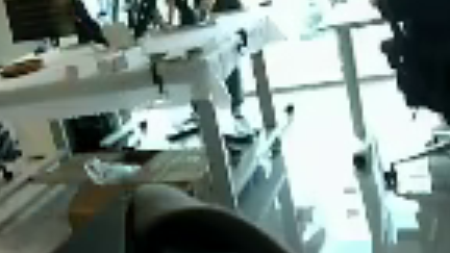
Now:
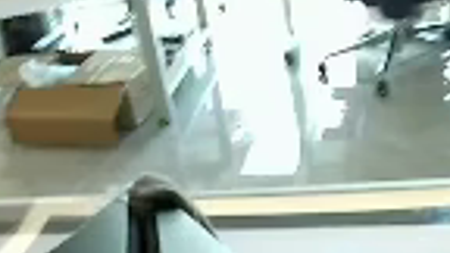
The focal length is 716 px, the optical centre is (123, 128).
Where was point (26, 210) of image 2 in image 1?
out of view
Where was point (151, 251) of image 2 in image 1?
on the gripper
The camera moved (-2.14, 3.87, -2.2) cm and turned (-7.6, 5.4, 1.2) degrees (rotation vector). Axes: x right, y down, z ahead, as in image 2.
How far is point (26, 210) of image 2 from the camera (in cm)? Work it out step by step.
Same point in image 1: out of view, so can't triangulate
Depth by eye ≈ 129.0 cm
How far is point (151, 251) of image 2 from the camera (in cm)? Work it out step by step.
Same point in image 1: it moves with the camera, so can't triangulate
Depth by eye ≈ 14.6 cm
